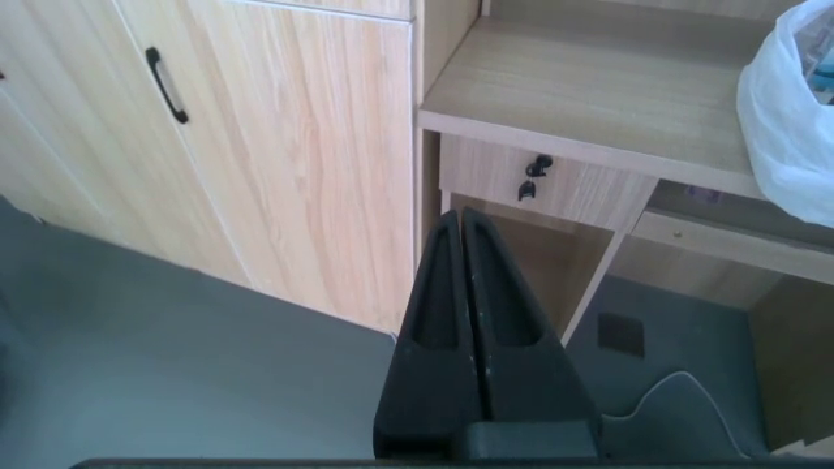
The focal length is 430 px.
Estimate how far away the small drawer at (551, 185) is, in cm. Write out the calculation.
Real size ≈ 28.2 cm
Opposite edges: (440, 162), (644, 206)
Apparent size = sqrt((644 - 440)^2 + (206 - 162)^2) = 209 px
Distance = focal length * real size / apparent size = 430 * 28.2 / 209 = 58.0 cm
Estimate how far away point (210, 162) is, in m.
0.77
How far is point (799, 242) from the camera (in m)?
0.57
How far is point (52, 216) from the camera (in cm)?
113.8
